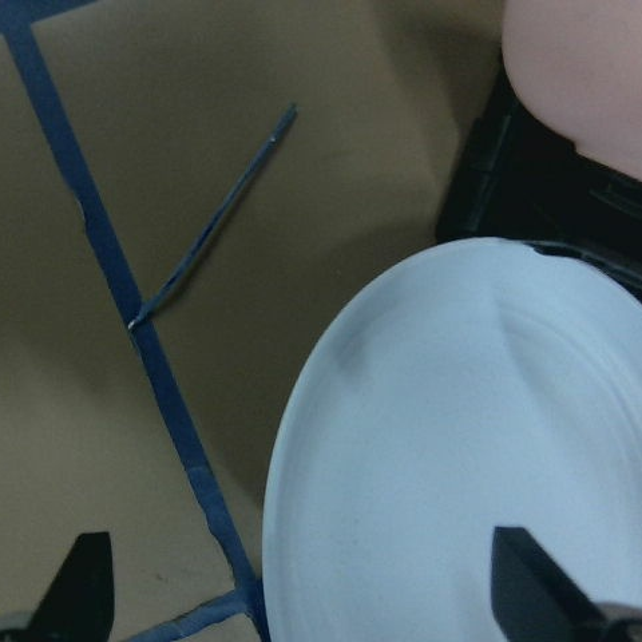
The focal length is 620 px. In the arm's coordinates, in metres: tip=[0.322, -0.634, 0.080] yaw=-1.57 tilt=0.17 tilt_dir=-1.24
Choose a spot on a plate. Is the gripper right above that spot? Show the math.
Plate: at (487, 391)
Going straight down, the gripper lands at: (278, 513)
Gap right in the picture ≈ 0.089 m
Gap up in the picture ≈ 0.026 m
Picture right, in the arm's axes = (cos(yaw), sin(yaw)) = (cos(-1.57), sin(-1.57)) = (0.001, -1.000)
Picture up, in the arm's axes = (-sin(yaw), cos(yaw)) = (1.000, 0.001)
Move = gap right × picture right + gap up × picture up = 0.089 × (0.001, -1.000) + 0.026 × (1.000, 0.001) = (0.026, -0.089) m
Goal = tip + move = (0.322, -0.634) + (0.026, -0.089) = (0.348, -0.723) m
Length of the move = √(0.026² + (-0.089)²) = 0.093 m
Lined up (within 0.02 m)? 0.093 ≥ 0.02, so no
